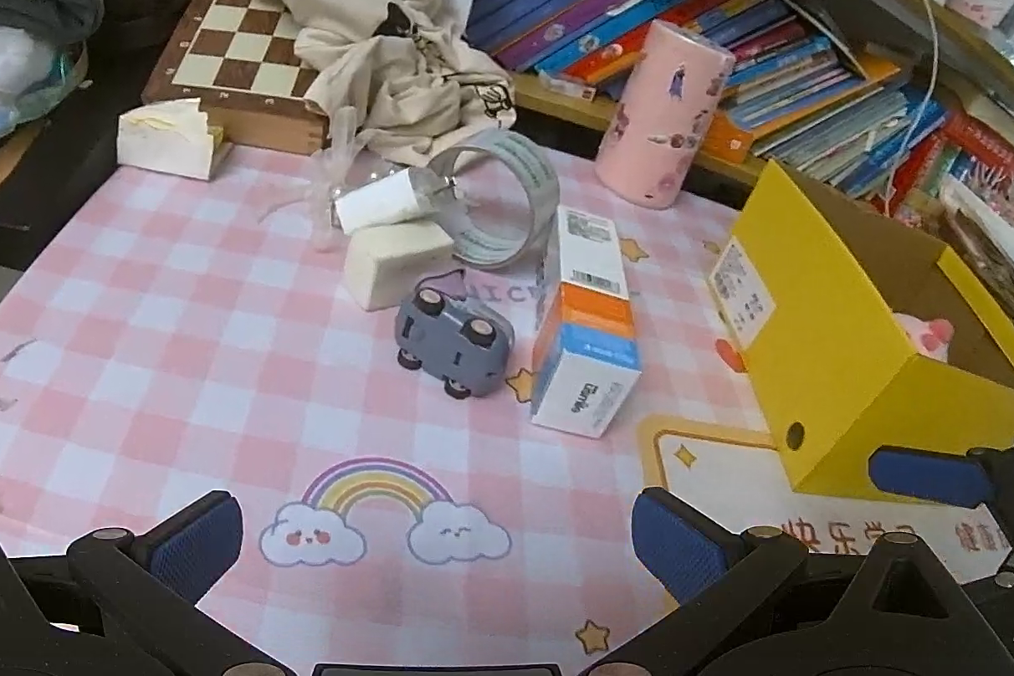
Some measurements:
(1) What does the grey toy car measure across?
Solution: 6.2 centimeters
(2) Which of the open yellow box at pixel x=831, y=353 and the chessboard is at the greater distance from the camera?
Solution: the chessboard
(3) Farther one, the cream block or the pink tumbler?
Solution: the pink tumbler
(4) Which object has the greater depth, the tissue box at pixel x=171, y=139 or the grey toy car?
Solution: the tissue box
